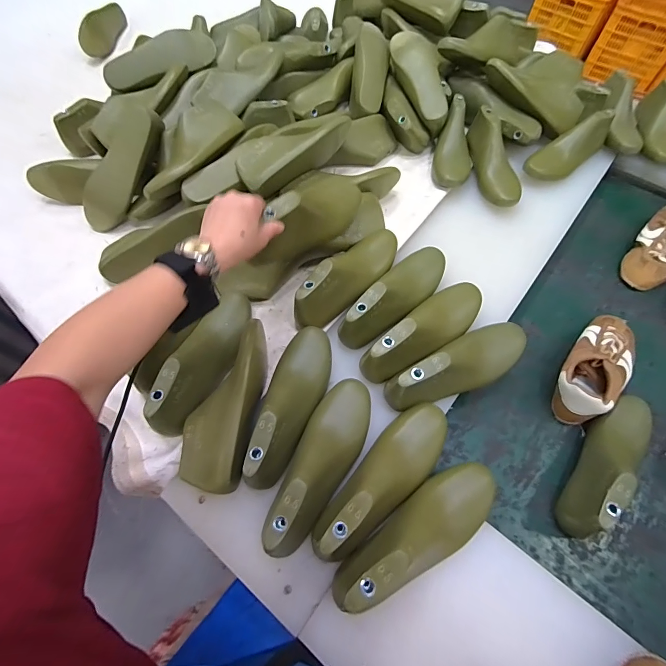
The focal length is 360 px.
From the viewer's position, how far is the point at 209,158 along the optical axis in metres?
0.640

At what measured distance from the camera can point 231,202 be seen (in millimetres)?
410

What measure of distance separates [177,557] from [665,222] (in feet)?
5.021

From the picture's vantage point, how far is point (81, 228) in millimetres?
707

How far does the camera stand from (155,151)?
0.683 metres

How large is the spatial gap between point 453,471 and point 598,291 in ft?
1.595

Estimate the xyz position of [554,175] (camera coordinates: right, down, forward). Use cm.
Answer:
(45.9, -32.7, 73.6)

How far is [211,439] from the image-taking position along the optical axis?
0.462 m

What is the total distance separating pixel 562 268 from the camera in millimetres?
709

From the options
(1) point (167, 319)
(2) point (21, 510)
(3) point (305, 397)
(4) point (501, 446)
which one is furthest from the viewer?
(4) point (501, 446)

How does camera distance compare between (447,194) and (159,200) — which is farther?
(447,194)

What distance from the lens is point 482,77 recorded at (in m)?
0.796

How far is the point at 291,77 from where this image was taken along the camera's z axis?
0.807m

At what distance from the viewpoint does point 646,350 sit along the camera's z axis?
0.633 meters

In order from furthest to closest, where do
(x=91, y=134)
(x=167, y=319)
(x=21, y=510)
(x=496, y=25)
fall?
(x=496, y=25), (x=91, y=134), (x=167, y=319), (x=21, y=510)

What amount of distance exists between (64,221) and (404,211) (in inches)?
26.68

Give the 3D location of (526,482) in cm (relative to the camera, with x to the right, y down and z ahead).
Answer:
(28.9, 22.2, 53.0)

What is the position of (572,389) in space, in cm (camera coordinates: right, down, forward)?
(35.7, 8.5, 53.2)

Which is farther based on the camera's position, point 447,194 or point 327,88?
point 327,88

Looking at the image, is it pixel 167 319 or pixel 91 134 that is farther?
pixel 91 134

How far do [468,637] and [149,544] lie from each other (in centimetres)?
104.3

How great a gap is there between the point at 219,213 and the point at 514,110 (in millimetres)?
720

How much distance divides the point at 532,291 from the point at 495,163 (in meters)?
0.269
